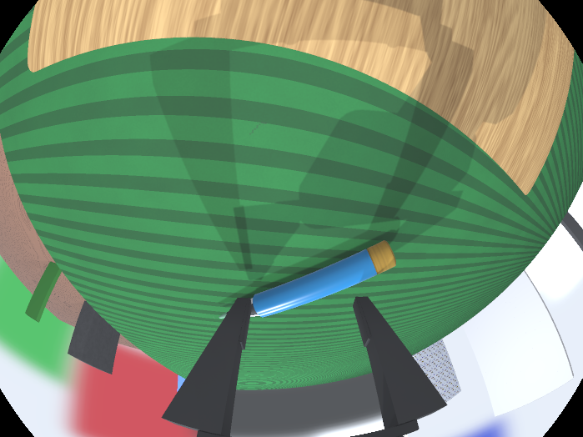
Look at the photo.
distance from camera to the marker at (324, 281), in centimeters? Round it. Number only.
12

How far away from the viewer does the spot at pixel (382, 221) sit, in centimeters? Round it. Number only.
12

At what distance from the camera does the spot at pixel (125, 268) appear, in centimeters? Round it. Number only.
12

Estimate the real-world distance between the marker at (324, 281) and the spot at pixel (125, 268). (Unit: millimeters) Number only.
143

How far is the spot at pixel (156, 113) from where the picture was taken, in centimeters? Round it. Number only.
6

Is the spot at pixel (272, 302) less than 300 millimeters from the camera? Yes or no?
yes

